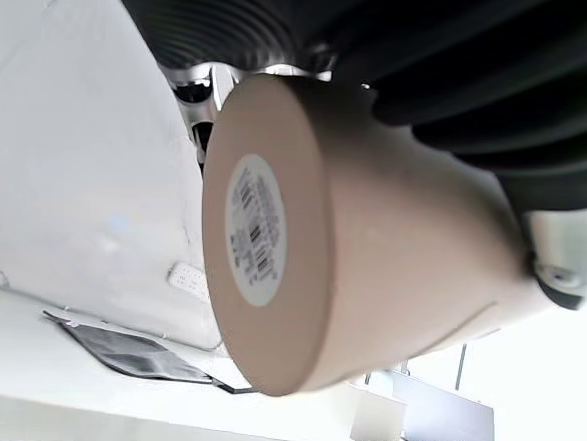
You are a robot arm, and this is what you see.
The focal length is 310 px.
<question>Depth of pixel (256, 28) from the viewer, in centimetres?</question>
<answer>Close to 7.5 centimetres.</answer>
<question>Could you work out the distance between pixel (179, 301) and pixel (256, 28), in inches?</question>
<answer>36.0 inches</answer>
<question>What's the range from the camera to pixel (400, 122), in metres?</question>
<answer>0.068 metres.</answer>
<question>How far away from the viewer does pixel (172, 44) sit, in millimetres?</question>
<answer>I'd say 84 millimetres.</answer>
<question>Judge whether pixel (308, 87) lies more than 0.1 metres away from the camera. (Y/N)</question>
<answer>N.</answer>
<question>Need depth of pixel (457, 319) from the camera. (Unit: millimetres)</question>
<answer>Close to 84 millimetres.</answer>
